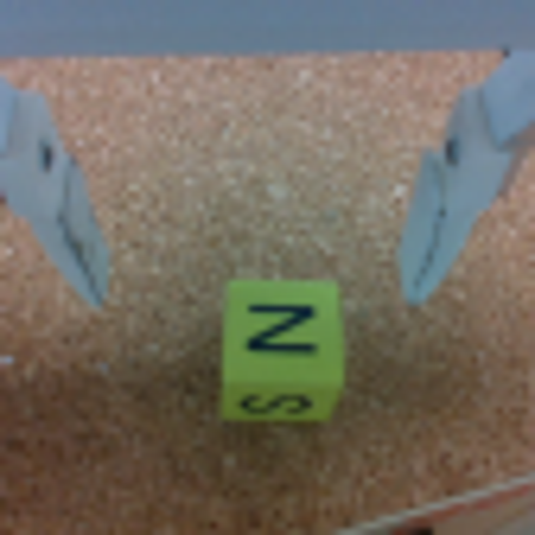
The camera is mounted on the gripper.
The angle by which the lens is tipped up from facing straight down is 33°.
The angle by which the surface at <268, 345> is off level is 3°.
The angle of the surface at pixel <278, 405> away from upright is 1°.
